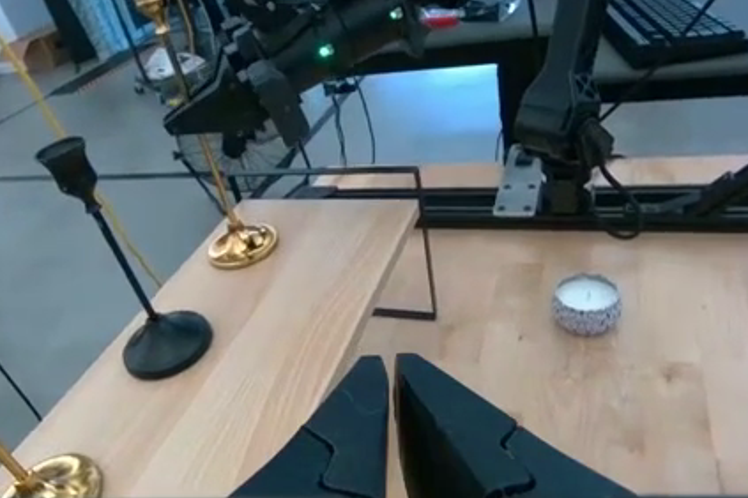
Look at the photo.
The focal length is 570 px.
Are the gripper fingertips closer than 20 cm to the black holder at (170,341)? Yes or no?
no

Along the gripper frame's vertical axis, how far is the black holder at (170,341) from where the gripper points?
down 13.5 cm

